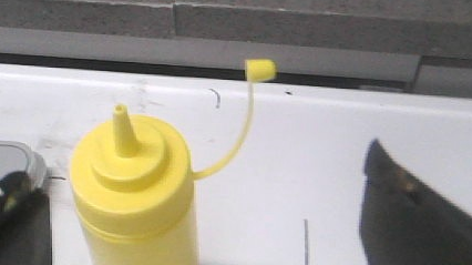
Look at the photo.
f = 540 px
the bottle left/right of gripper = left
fingertip plane to the bottle (millimeters) = 117
